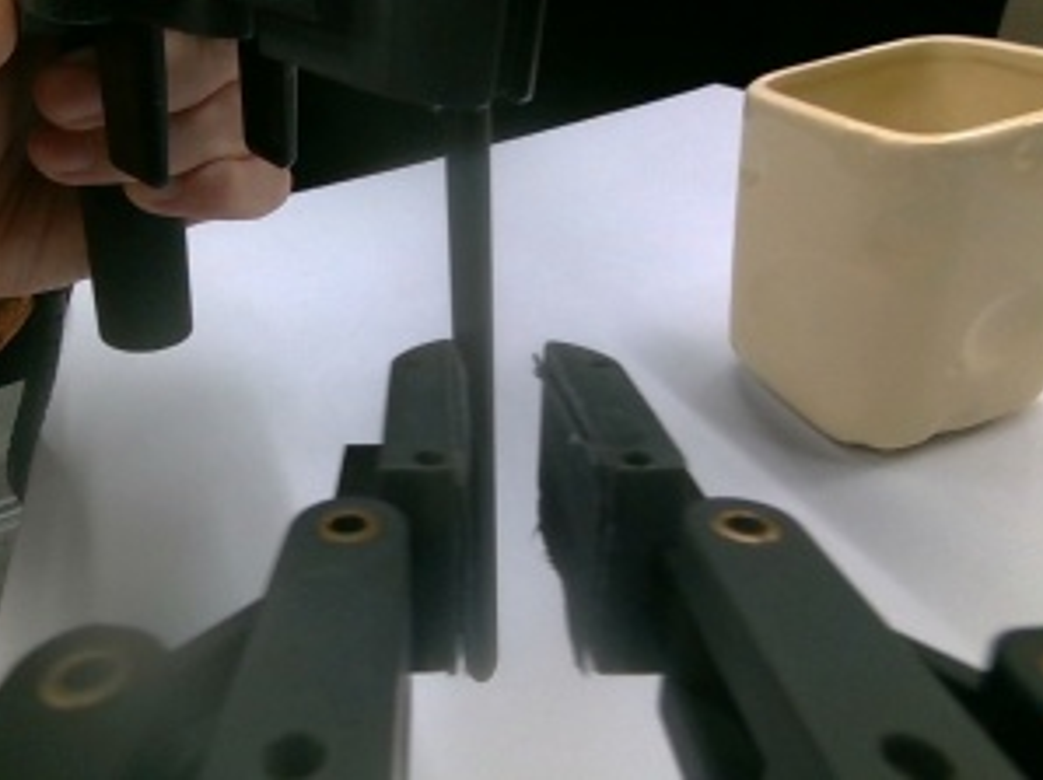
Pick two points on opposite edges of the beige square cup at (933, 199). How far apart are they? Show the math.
Physical span ≈ 13.8 cm
Edge pixels: (889, 450), (962, 37)
Span in the image = √((962 - 889)² + (450 - 37)²) = 419 px
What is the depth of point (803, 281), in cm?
24.0
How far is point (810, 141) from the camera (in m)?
0.220
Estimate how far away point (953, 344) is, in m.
0.222
